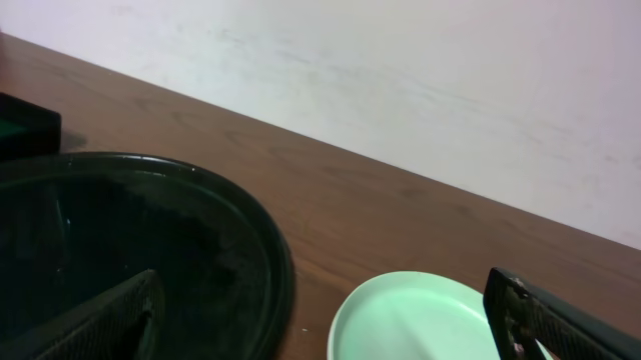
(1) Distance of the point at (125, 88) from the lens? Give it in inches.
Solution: 25.8 inches
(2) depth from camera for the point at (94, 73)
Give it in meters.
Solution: 0.691 meters
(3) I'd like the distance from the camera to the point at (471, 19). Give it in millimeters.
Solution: 479 millimeters
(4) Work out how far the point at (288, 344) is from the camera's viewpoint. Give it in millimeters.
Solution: 263 millimeters
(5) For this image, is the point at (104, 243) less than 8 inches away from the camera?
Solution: no
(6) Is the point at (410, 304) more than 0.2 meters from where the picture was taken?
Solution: yes
